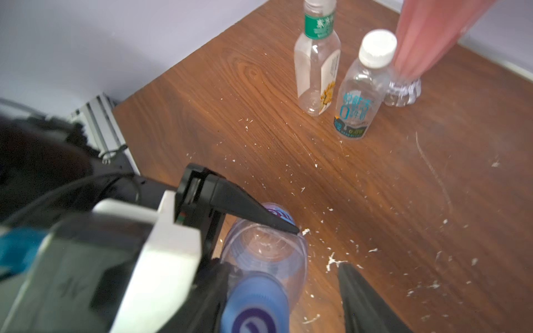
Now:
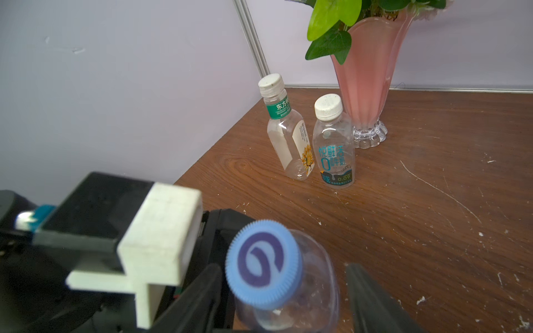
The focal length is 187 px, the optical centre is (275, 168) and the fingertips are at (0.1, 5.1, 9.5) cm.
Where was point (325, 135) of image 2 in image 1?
[357, 81]
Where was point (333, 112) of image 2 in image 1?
[381, 60]
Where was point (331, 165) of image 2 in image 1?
[349, 115]
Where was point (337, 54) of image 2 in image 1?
out of view
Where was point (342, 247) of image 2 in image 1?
[328, 192]
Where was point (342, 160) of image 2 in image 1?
[363, 115]
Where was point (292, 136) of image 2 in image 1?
[322, 67]
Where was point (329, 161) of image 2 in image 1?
[349, 111]
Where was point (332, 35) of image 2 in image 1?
out of view
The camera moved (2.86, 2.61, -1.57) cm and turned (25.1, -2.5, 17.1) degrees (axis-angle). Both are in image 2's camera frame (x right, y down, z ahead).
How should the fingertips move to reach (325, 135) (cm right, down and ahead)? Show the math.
In image 1: (357, 81)
Lens distortion: small, but non-square pixels can throw off triangulation
Depth by eye ≈ 30.2 cm
Right of the camera ≈ 8.0 cm
Down from the camera ≈ -4.9 cm
From the fingertips = (right, down, depth) - fingertips = (8.0, -4.9, 30.2) - (0.1, 5.1, 9.5) = (7.9, -10.0, 20.7) cm
Between the fingers? no
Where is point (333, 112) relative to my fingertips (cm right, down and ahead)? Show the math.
In image 1: (381, 60)
Lens distortion: small, but non-square pixels can throw off triangulation
Depth by eye ≈ 28.1 cm
Right of the camera ≈ 8.8 cm
Down from the camera ≈ -7.8 cm
From the fingertips = (right, down, depth) - fingertips = (8.8, -7.8, 28.1) - (0.1, 5.1, 9.5) = (8.7, -12.9, 18.6) cm
Between the fingers? no
